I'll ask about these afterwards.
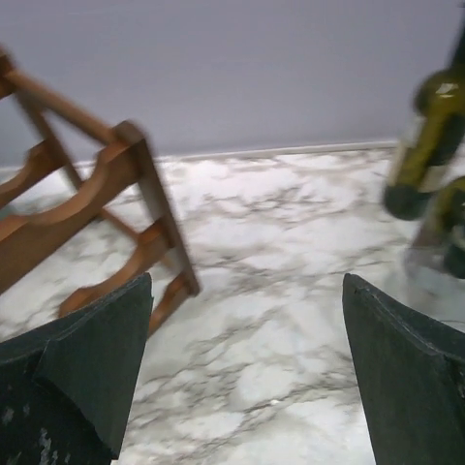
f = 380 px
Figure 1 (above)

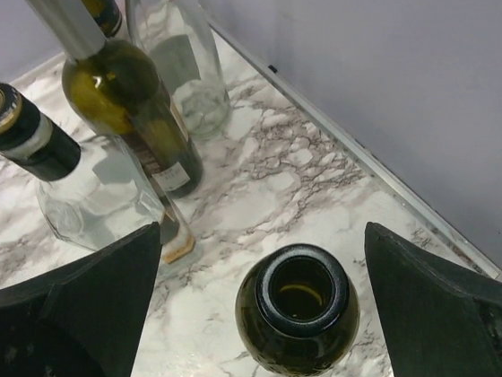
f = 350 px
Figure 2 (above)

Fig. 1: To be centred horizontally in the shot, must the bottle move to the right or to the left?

left

